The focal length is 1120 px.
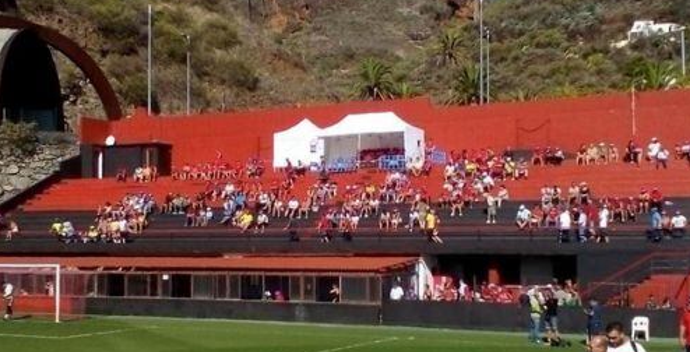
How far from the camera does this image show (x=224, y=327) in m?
35.5

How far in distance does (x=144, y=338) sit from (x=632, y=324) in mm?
13675

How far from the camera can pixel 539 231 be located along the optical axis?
126 ft

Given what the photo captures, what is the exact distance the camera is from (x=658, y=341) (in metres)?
30.4

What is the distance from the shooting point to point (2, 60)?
196 ft

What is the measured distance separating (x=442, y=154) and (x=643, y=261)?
49.1 feet

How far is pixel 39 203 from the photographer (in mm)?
53156

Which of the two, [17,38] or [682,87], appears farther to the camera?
[17,38]

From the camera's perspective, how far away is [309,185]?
48632 millimetres

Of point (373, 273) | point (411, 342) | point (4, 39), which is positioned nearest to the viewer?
point (411, 342)

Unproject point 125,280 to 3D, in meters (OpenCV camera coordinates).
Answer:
(-8.12, 3.84, 41.35)

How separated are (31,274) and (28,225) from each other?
9260mm

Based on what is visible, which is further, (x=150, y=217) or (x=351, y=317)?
(x=150, y=217)

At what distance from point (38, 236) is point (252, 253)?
10709 mm

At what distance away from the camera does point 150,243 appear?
45577 mm

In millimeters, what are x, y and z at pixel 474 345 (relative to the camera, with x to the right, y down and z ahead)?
(3392, 4456, 29347)

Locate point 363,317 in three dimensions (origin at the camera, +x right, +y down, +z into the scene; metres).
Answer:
(0.62, 4.64, 36.64)

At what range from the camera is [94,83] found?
2532 inches

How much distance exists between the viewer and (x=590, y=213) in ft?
126

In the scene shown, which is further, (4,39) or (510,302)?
(4,39)

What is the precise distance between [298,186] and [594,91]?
26696mm

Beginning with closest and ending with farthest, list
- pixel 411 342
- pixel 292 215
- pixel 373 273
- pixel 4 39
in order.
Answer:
pixel 411 342 < pixel 373 273 < pixel 292 215 < pixel 4 39

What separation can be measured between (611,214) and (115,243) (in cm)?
2023
